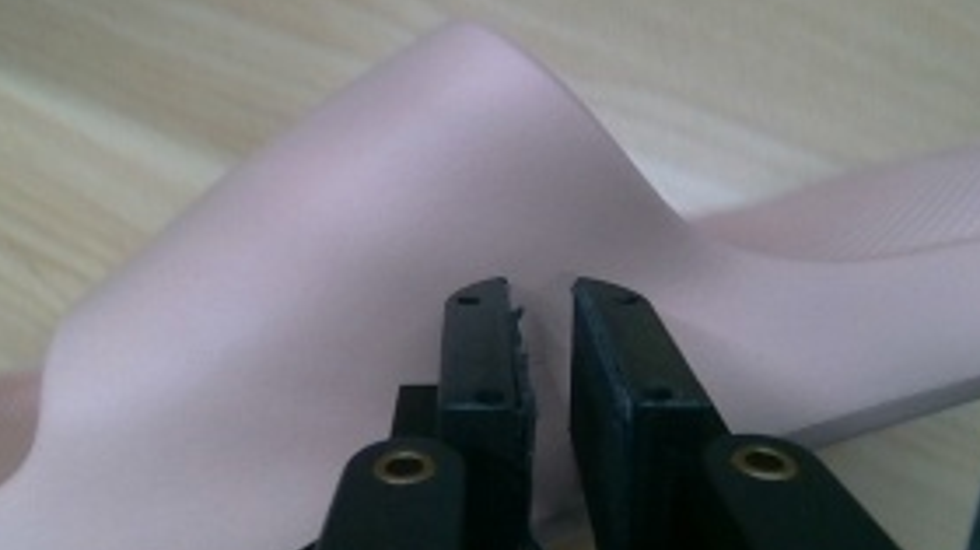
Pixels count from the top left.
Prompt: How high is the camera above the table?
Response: 20.5 centimeters

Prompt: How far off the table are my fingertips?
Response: 9.6 centimeters

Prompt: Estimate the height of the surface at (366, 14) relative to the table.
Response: 0.0 centimeters

